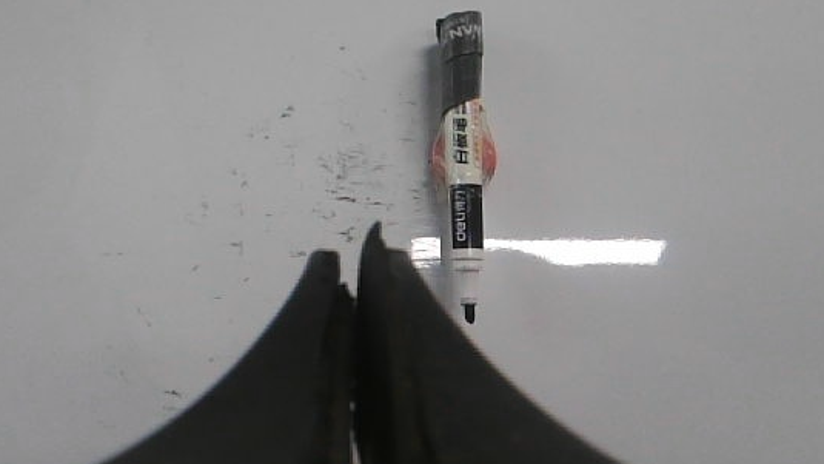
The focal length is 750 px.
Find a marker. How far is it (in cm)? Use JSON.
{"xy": [462, 158], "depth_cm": 32.4}
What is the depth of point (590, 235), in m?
0.340
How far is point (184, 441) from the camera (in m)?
0.066
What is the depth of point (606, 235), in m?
0.339
